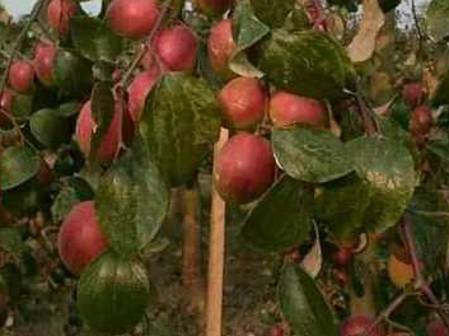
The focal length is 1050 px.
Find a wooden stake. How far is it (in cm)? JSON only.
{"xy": [215, 275], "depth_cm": 84.5}
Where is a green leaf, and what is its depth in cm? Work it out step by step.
Pixel: (179, 125)
Edge pixels: (176, 185), (183, 74)
Span in pixels = sqrt((183 - 176)^2 + (185 - 74)^2) = 111 px
Real span ≈ 5.9 cm
Depth = focal length * real span / span in pixels = 1050 * 5.9 / 111 = 55.8 cm
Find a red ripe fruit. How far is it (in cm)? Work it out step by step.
Pixel: (80, 237)
Edge pixels: (75, 274), (87, 201)
Span in pixels = sqrt((87 - 75)^2 + (274 - 201)^2) = 74 px
Real span ≈ 4.1 cm
Depth = focal length * real span / span in pixels = 1050 * 4.1 / 74 = 58.2 cm
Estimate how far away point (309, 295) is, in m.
0.560
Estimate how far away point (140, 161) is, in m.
0.571
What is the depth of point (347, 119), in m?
0.610
